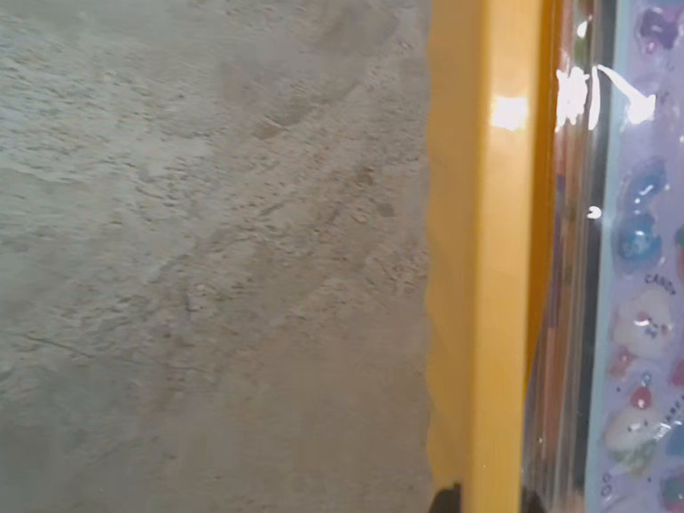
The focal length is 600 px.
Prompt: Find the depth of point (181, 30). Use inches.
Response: Relative to the camera, point (181, 30) sits at a depth of 7.8in.

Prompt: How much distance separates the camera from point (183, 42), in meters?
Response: From where the picture was taken, point (183, 42) is about 0.198m away.

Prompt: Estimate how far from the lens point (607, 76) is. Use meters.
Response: Point (607, 76) is at a depth of 0.112m.

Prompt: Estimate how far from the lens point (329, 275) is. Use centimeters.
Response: From the lens, point (329, 275) is about 19.0cm away.

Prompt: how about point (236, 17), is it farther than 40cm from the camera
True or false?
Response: False.

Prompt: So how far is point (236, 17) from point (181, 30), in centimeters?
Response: Taking depth into account, point (236, 17) and point (181, 30) are 1.7cm apart.

